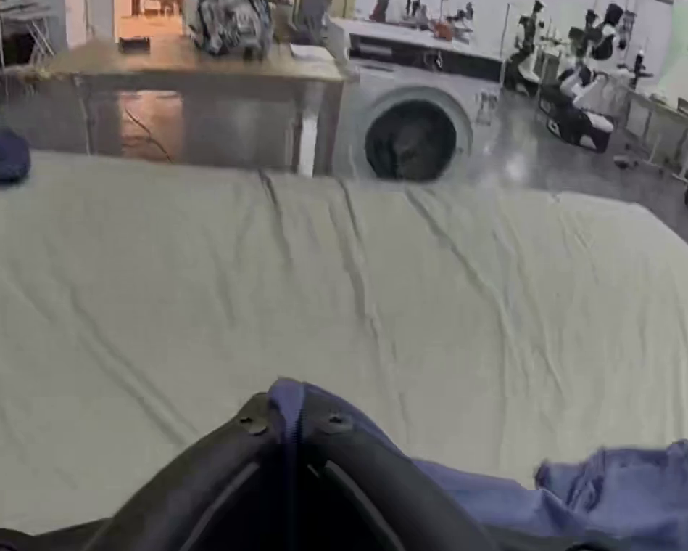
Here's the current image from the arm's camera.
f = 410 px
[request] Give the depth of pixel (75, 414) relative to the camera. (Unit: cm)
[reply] 35.2
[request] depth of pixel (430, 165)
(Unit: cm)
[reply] 152.2
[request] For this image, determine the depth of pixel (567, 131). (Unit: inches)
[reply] 148.6
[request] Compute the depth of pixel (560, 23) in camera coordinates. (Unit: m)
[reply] 5.402
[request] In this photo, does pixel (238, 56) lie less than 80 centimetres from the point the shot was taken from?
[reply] no
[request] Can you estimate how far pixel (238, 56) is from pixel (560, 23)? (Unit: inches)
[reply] 265.0
